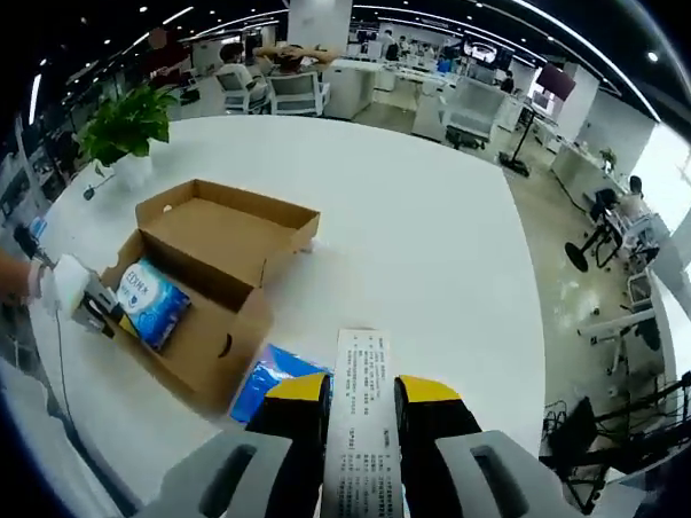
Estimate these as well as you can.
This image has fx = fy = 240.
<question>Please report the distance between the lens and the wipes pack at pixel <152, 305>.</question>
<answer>262 mm</answer>
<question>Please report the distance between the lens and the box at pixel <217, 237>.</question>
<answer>325 mm</answer>
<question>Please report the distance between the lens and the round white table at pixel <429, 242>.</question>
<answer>433 mm</answer>
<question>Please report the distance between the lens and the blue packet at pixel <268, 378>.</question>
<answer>216 mm</answer>
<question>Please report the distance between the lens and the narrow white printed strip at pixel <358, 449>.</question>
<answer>67 mm</answer>
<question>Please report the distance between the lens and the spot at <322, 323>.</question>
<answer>325 mm</answer>
